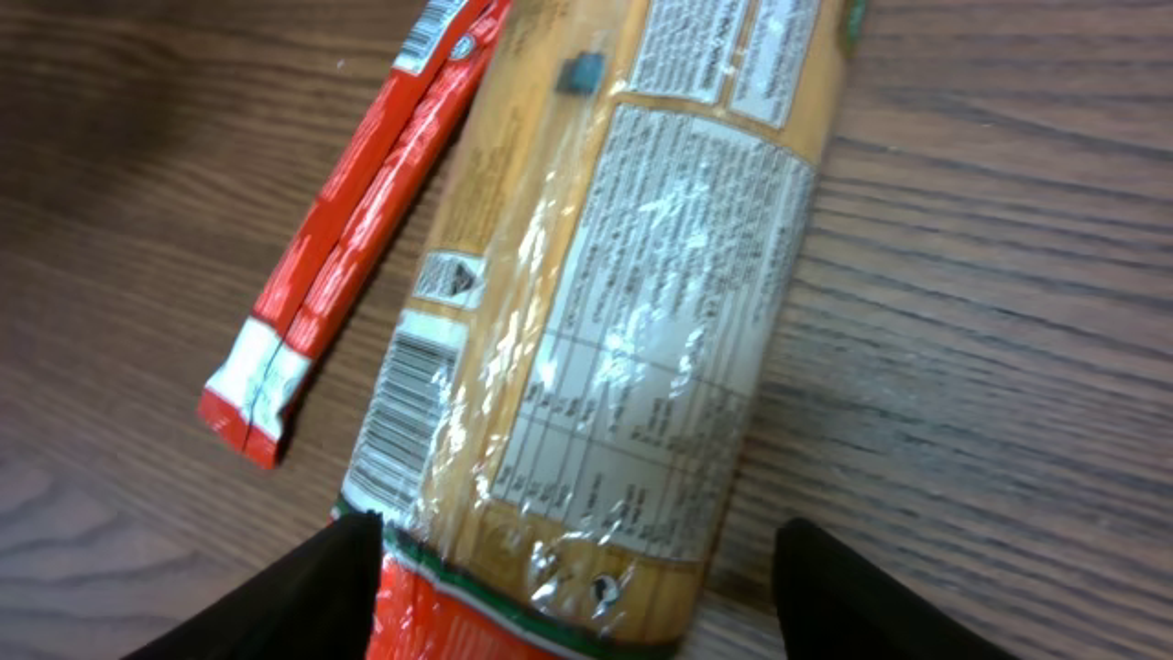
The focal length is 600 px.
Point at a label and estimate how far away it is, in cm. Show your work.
Location: (620, 451)
Endpoints: (594, 534), (725, 127)
Size in the image = √((725 - 594)² + (534 - 127)²) = 428 px
True size ≈ 7.9 cm
Distance = focal length · true size / size in the image = 600 · 7.9 / 428 = 11.1 cm
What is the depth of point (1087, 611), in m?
0.11
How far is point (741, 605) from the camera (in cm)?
12.5
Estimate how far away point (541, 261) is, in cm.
11.5
